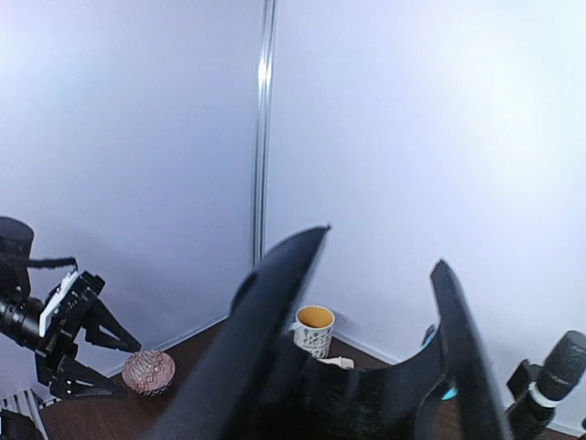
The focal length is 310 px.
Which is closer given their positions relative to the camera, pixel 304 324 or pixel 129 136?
pixel 129 136

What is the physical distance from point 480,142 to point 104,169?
0.71m

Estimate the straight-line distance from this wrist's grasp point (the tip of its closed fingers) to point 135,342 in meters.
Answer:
0.31

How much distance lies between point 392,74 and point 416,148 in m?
0.16

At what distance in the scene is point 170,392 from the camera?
54.7 centimetres

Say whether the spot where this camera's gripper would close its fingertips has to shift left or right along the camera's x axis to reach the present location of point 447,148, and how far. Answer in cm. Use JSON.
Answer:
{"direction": "right", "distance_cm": 28.5}

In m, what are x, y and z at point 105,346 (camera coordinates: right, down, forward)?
(-0.231, 0.154, 0.304)

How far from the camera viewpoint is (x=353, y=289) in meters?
0.75

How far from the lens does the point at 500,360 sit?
53.6 centimetres

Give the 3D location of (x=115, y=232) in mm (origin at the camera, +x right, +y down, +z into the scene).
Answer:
(-376, 30, 568)

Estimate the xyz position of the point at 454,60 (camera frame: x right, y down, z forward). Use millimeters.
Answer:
(294, -293, 479)

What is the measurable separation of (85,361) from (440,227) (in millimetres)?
831

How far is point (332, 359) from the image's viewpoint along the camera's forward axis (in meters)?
0.65

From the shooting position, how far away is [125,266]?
23.69 inches

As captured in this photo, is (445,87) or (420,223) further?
(420,223)

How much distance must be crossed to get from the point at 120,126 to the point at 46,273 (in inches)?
12.78

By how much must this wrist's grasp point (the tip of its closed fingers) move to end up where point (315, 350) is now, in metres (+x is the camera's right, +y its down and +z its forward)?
(0.039, 0.243, 0.564)

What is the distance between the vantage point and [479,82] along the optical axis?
463mm

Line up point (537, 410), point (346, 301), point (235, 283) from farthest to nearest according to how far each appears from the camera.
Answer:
1. point (235, 283)
2. point (346, 301)
3. point (537, 410)

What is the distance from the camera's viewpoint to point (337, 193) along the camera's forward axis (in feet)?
2.36

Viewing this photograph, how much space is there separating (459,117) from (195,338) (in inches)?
30.61

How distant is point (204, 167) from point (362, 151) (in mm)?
367

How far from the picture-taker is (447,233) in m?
0.58

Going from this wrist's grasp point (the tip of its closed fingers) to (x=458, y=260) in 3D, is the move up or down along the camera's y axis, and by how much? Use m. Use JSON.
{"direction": "down", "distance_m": 0.032}

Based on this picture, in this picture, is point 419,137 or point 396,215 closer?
point 419,137

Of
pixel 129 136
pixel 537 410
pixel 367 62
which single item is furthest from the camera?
pixel 367 62

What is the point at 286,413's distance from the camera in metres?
0.07
